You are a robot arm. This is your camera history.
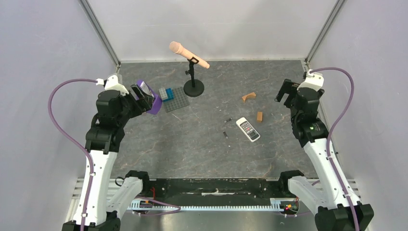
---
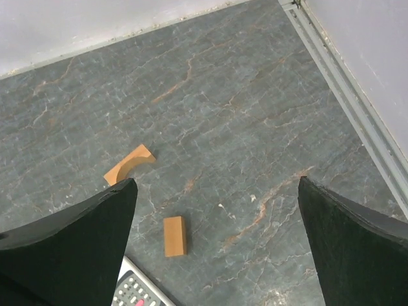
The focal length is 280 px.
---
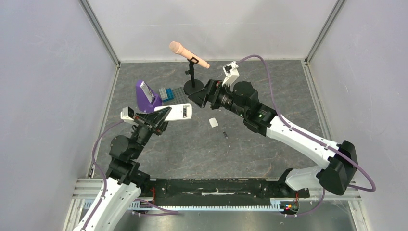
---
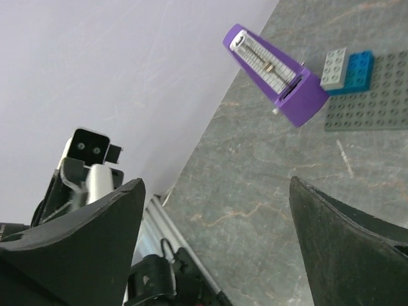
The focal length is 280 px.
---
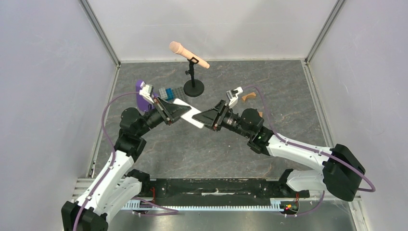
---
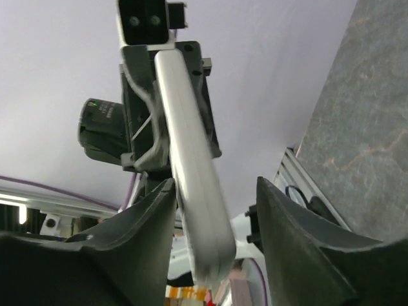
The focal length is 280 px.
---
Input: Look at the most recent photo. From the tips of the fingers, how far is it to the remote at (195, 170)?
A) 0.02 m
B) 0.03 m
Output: B
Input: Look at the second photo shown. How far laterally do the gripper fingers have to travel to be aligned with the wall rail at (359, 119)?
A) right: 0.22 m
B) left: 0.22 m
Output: A
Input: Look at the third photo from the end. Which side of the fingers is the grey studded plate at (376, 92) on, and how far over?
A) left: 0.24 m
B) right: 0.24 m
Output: B
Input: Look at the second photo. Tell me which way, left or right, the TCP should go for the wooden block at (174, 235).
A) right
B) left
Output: B
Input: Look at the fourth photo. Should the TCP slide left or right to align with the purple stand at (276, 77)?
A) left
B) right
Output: B
